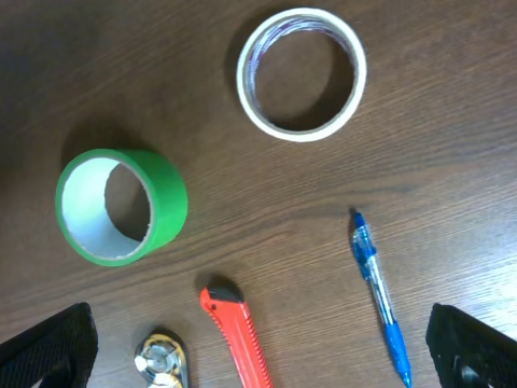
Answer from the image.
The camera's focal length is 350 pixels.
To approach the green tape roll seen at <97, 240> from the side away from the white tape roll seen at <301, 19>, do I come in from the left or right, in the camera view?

Left

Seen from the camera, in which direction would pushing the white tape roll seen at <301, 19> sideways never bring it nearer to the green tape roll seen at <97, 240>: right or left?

Right

